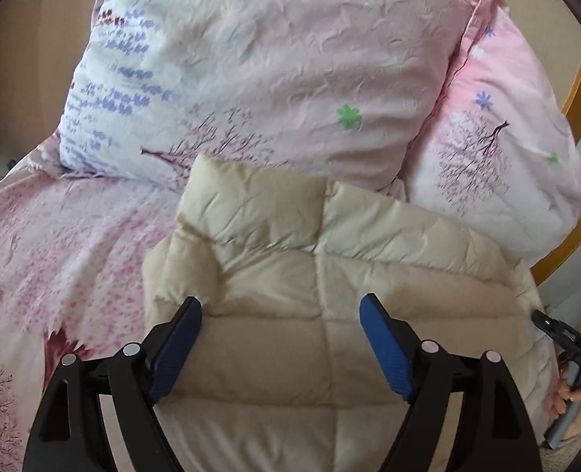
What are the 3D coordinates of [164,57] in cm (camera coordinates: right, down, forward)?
(-10.1, -14.6, 13.8)

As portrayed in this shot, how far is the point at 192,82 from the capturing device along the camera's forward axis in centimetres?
15.5

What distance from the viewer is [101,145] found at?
6.61 inches

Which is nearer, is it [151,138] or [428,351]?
[428,351]

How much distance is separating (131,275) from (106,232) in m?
0.051

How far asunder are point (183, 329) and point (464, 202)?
1.078ft

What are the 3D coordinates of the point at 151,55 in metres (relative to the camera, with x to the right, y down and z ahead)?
(-0.112, -0.149, 0.134)

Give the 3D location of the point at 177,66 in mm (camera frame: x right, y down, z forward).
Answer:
(-90, -138, 146)

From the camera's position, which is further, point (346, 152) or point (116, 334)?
point (346, 152)

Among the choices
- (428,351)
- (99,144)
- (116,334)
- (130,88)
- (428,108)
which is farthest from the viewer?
(428,108)

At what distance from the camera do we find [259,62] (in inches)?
6.08

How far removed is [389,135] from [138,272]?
25.2cm

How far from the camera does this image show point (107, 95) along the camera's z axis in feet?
0.469

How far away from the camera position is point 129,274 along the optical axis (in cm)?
15.5

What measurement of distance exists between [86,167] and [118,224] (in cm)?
9.0

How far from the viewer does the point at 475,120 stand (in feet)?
0.662

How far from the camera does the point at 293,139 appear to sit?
185 millimetres

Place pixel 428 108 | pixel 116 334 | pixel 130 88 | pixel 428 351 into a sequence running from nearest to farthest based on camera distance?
pixel 428 351, pixel 116 334, pixel 130 88, pixel 428 108

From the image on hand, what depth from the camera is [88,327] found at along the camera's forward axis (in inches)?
4.59

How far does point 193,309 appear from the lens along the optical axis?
0.103m

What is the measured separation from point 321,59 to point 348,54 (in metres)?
0.026

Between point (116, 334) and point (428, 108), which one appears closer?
point (116, 334)

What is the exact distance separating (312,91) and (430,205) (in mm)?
207
